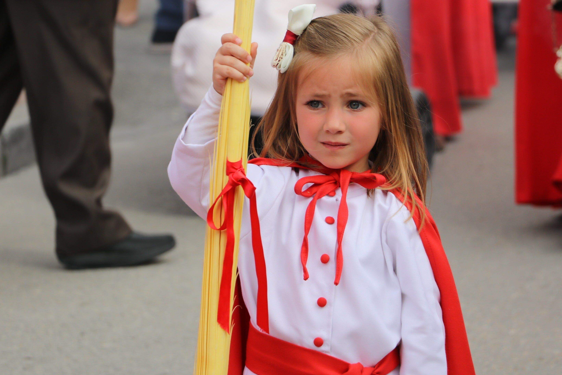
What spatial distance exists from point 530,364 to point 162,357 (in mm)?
1104

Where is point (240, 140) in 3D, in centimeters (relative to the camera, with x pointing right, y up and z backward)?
(-7, 9, -289)

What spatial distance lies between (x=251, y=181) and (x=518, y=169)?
13.1 ft

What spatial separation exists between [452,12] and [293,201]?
309 inches

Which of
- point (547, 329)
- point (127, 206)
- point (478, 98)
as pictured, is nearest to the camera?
point (547, 329)

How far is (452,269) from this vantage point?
20.1 ft

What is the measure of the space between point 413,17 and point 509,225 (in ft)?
10.2

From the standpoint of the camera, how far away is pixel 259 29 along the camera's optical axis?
253 inches

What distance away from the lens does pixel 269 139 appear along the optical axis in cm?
323

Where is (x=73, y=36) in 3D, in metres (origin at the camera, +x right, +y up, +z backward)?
(-0.74, 0.54, -5.55)

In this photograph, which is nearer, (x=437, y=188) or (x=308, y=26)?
(x=308, y=26)

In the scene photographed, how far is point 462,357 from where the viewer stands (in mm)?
2951

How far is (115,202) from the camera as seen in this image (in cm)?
794

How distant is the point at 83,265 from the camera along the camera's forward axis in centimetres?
591

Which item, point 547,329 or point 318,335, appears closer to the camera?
point 318,335

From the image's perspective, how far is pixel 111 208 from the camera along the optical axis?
7.57 meters

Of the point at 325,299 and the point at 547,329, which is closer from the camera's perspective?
the point at 325,299

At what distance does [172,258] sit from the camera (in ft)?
20.8

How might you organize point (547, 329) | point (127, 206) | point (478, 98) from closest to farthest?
point (547, 329)
point (127, 206)
point (478, 98)

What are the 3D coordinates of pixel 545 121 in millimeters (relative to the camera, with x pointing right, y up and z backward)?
(1172, 294, -6858)

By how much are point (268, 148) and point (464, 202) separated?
15.3ft

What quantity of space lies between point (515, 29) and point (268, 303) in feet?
52.8

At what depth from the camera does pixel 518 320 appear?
5.17 metres
